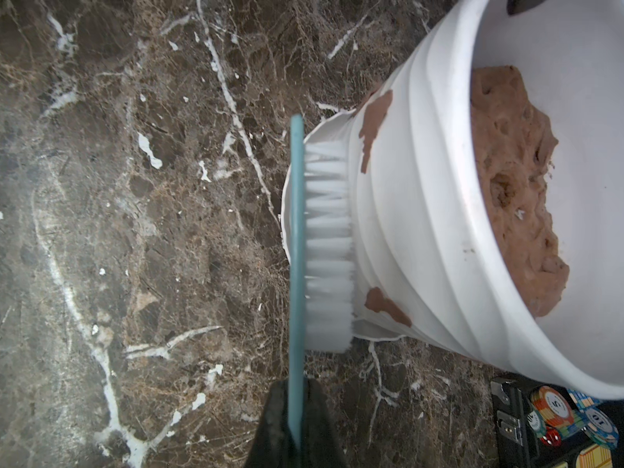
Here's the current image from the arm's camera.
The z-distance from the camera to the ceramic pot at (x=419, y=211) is 4 in.
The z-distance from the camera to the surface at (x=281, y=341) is 9 in.
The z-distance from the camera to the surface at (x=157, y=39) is 9 in.
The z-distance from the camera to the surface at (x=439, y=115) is 4 in.
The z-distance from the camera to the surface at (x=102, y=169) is 8 in.
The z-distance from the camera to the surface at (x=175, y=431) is 8 in.
